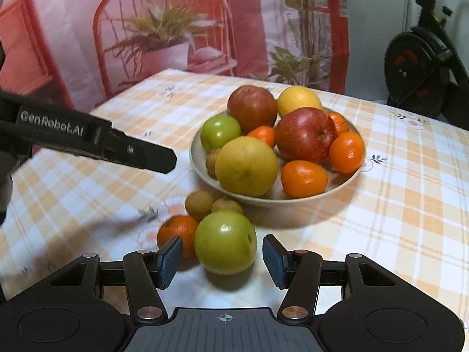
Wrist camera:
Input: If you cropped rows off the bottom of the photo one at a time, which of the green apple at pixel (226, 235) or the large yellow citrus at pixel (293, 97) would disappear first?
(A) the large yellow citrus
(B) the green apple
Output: B
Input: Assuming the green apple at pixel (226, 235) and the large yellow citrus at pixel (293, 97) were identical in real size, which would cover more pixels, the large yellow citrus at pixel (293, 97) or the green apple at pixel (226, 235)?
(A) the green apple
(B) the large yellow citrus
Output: A
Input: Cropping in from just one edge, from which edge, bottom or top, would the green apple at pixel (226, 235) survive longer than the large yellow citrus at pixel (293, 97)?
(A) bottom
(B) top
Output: B
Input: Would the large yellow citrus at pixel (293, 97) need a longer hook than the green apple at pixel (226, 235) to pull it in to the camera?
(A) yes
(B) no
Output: A
